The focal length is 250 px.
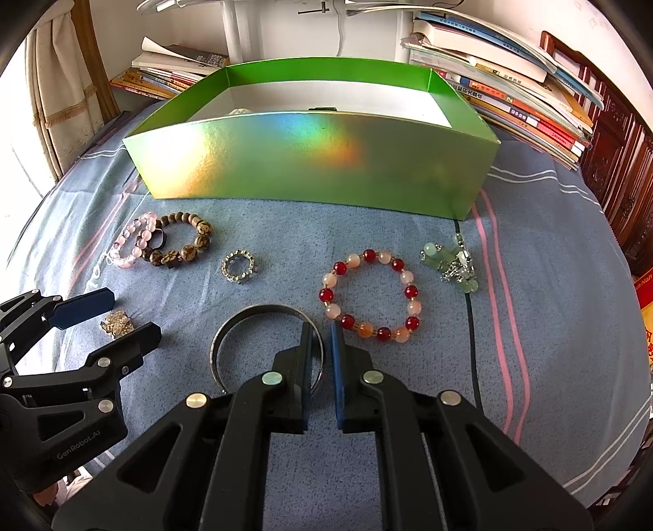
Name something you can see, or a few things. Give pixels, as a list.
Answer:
- silver bangle (260, 310)

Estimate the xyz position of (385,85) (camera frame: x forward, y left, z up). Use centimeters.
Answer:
(25.0, -7.8, 22.6)

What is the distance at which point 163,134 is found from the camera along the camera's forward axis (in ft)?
0.441

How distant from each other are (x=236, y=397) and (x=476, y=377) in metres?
0.122

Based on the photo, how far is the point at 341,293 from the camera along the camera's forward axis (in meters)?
0.144

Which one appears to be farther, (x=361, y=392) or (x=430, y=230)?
(x=430, y=230)

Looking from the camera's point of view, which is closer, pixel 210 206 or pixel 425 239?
pixel 425 239

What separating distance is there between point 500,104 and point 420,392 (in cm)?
39.2

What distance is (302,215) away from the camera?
177 millimetres

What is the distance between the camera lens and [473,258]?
5.98 inches

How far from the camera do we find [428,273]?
0.149m

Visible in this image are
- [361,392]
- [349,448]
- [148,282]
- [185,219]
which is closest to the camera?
[361,392]

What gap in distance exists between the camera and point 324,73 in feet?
0.812

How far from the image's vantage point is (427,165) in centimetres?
13.7

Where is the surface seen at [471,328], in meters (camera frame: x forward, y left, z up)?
(0.127, -0.088, -0.037)

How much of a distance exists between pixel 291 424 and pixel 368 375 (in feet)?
0.097

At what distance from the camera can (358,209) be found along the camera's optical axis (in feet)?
0.586

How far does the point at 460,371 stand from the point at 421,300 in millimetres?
49
